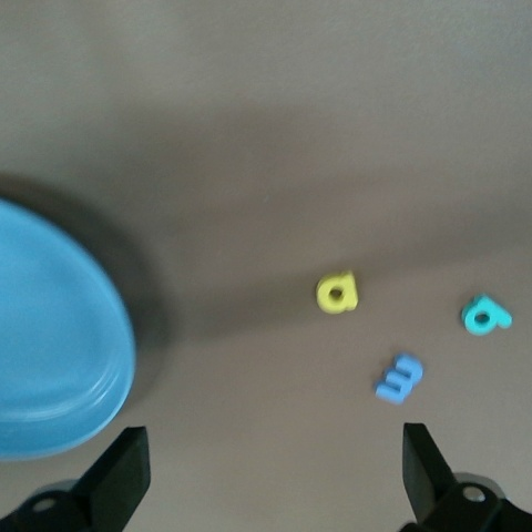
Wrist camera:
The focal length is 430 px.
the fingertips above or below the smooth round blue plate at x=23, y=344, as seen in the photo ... Below.
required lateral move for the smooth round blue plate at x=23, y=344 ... Left.
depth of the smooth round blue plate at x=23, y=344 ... 11.5 inches.
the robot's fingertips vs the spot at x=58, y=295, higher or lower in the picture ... Lower.
